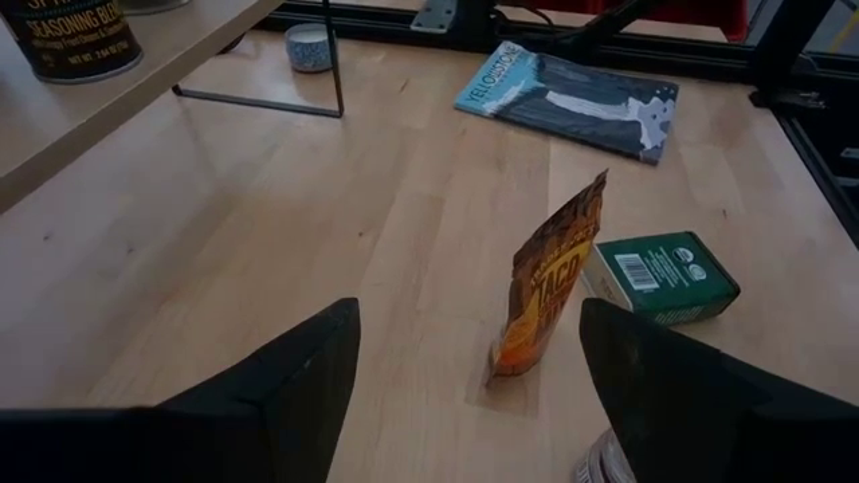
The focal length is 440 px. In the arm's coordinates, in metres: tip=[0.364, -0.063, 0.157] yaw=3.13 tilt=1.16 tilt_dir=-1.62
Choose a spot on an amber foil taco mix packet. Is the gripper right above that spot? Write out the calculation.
Amber foil taco mix packet: pixel (550, 256)
Going straight down, the gripper lands: below the picture
Offset right in the picture ≈ 0.048 m
Offset up in the picture ≈ 0.075 m
Picture right, in the arm's axes = (cos(yaw), sin(yaw)) = (cos(3.13), sin(3.13)) = (-1.000, 0.012)
Picture up, in the arm's axes = (-sin(yaw), cos(yaw)) = (-0.012, -1.000)
Move = offset right × picture right + offset up × picture up = 0.048 × (-1.000, 0.012) + 0.075 × (-0.012, -1.000) = (-0.049, -0.074) m
New position = tip + move = (0.364, -0.063) + (-0.049, -0.074) = (0.315, -0.137) m
Length of the move = √((-0.049)² + (-0.074)²) = 0.089 m
Lined up (within 0.02 m)? 0.089 ≥ 0.02, so no
